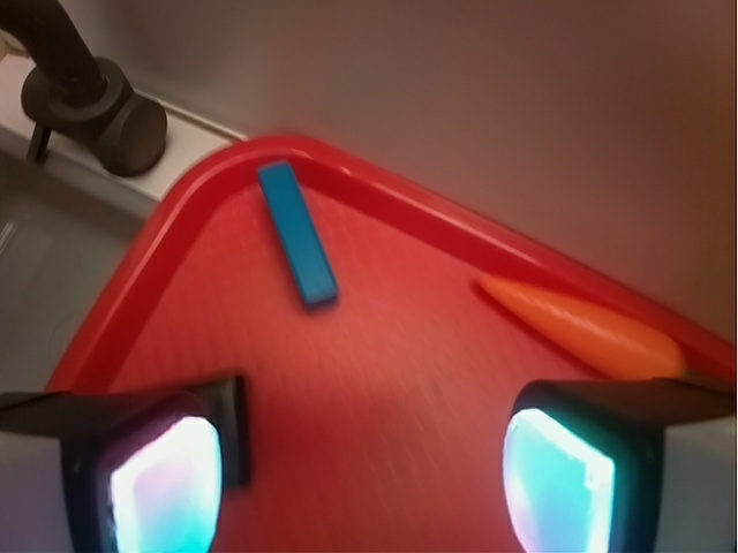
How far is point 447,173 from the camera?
187mm

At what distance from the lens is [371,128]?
0.185 metres

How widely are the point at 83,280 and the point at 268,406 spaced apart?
12.5cm

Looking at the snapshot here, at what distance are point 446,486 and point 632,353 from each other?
0.107m

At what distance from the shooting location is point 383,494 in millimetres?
164

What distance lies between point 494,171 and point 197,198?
5.63 inches

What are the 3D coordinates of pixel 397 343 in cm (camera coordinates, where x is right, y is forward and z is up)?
(2.2, 18.3, -3.0)

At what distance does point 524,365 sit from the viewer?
0.183 metres

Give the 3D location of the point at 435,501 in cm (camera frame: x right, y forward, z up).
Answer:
(3.8, 16.5, -9.8)

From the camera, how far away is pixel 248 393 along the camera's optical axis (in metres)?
0.171

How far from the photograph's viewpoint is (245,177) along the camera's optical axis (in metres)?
0.195

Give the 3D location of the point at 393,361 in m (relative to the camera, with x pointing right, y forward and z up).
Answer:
(0.020, 0.180, -0.038)

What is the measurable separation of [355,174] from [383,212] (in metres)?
0.024

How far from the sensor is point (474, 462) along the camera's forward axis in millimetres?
170

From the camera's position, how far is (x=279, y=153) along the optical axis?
0.643 ft

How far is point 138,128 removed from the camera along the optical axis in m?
0.190

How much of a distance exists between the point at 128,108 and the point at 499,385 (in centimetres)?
22.8

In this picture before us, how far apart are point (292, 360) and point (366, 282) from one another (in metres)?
0.052
